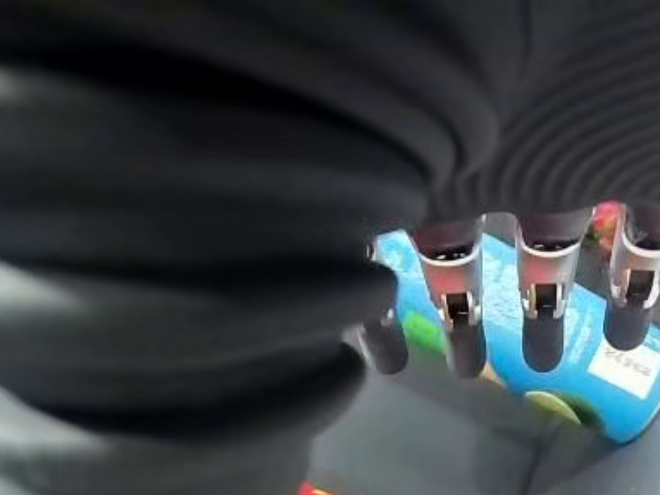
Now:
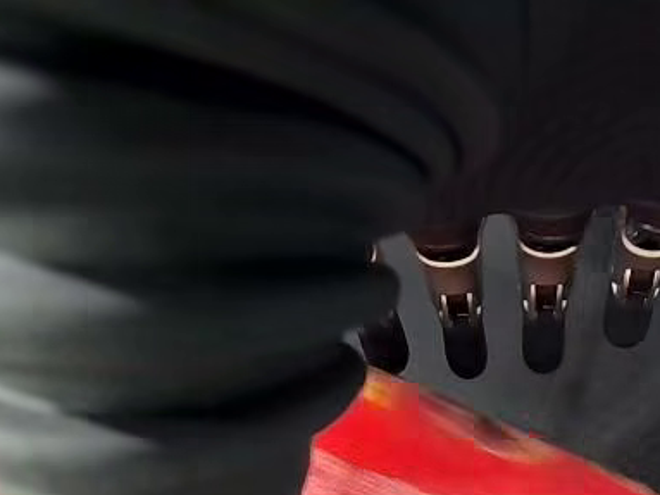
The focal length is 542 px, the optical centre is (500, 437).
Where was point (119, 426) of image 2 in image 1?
on the gripper
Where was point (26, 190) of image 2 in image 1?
on the gripper
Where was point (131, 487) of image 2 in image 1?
on the gripper
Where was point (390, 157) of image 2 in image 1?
on the gripper
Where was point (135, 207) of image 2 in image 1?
on the gripper
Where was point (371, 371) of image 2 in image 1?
on the gripper
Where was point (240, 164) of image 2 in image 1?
on the gripper
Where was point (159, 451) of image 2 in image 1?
on the gripper
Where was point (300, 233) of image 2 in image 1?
on the gripper
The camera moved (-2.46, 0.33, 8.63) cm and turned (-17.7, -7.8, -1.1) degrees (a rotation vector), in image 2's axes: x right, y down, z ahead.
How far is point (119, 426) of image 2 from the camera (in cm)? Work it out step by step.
Match in image 1: it moves with the camera, so can't triangulate
Estimated depth ≈ 4.9 cm
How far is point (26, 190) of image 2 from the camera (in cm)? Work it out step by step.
Match in image 1: it moves with the camera, so can't triangulate
Estimated depth ≈ 3.9 cm
